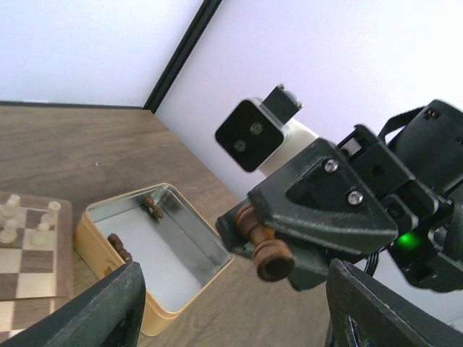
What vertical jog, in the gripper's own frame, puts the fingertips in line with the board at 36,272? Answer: 0.151 m down
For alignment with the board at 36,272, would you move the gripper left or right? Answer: left
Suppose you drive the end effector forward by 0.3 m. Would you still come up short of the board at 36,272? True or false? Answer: false
